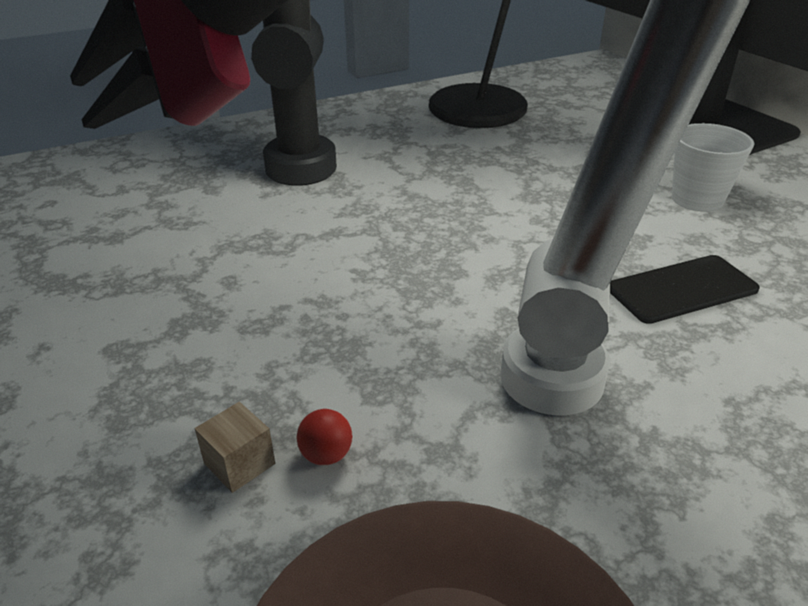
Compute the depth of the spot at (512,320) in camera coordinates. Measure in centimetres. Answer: The depth is 67.0 cm.
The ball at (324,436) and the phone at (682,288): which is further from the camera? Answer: The phone is farther.
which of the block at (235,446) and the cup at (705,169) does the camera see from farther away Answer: The cup sits farther back.
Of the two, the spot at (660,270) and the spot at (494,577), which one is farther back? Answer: Looks like the spot at (660,270).
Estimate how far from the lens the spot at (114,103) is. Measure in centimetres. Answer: Roughly 51.0 cm from the viewpoint.
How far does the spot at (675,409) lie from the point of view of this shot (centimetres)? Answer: 57.5 cm, roughly.
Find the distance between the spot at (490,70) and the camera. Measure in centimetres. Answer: Maybe 104.8 cm.
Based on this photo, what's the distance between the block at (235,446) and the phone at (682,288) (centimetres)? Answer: Roughly 45.9 cm in a straight line.
